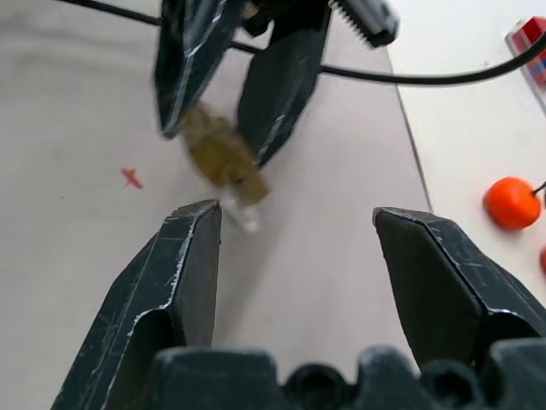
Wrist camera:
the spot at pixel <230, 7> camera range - 4 in
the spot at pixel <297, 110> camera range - 5 in
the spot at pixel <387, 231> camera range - 4 in
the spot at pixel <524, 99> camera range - 17 in
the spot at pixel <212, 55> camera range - 4 in
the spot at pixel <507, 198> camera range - 12 in
